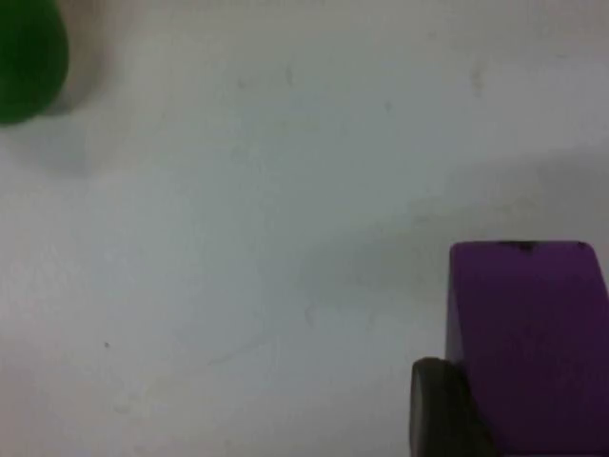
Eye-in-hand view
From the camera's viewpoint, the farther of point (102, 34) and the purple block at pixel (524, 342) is point (102, 34).
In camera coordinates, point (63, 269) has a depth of 0.22 m.
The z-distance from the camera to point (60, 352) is 0.22 m.
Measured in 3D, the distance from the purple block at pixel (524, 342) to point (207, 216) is 0.13 m.
